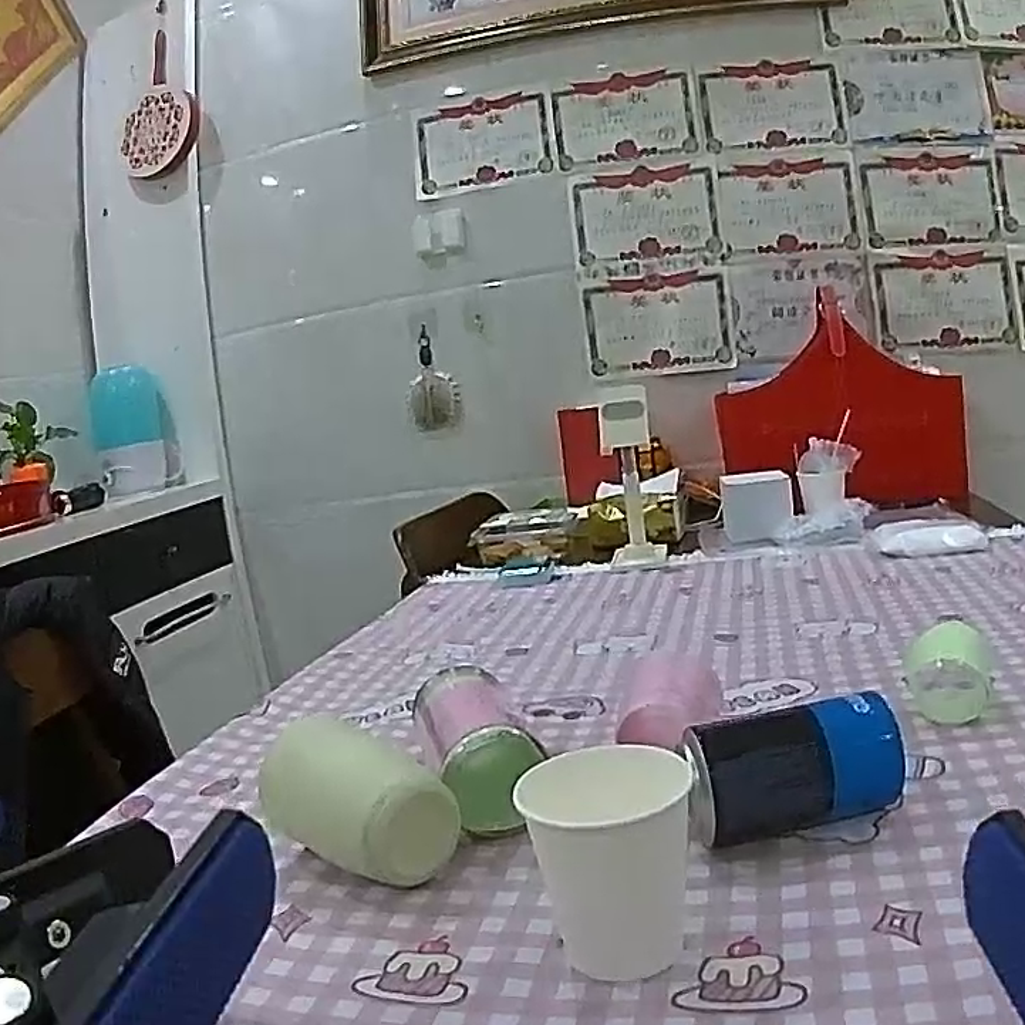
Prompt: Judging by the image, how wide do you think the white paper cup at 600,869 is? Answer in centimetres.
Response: 5.9 cm.

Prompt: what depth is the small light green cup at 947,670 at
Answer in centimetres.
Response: 54.9 cm.

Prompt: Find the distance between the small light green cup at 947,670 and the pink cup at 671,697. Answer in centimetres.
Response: 18.4 cm.

